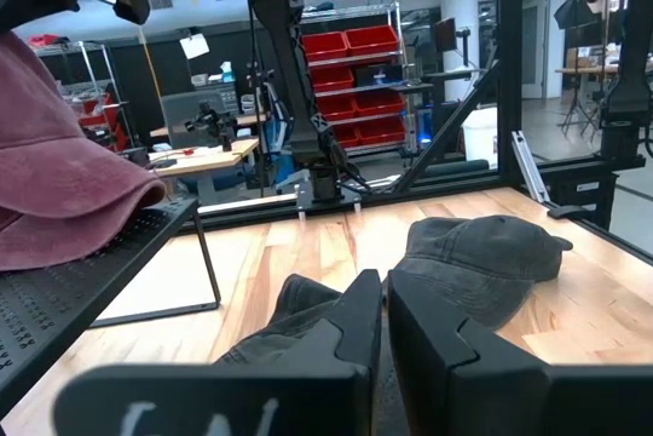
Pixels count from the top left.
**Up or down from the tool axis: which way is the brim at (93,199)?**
down

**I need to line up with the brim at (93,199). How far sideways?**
21.8 cm left

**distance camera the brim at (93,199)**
approx. 31.3 cm

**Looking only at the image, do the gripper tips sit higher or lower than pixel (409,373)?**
higher

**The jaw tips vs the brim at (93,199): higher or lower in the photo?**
lower

